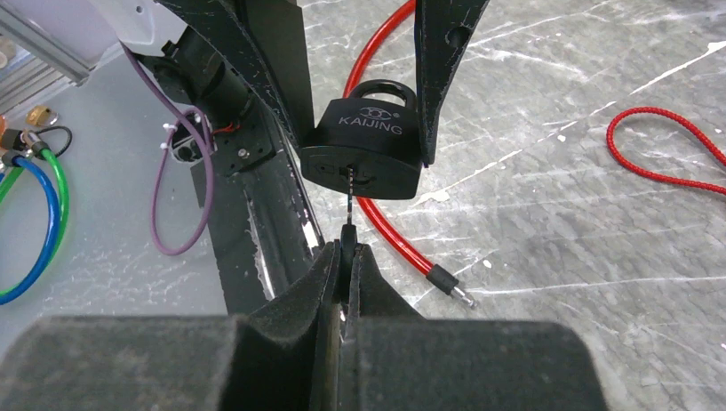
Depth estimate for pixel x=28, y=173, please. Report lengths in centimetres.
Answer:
60.5
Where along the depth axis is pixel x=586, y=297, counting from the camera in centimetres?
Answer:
31.3
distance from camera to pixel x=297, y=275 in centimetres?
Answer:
40.0
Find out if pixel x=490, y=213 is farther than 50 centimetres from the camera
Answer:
no
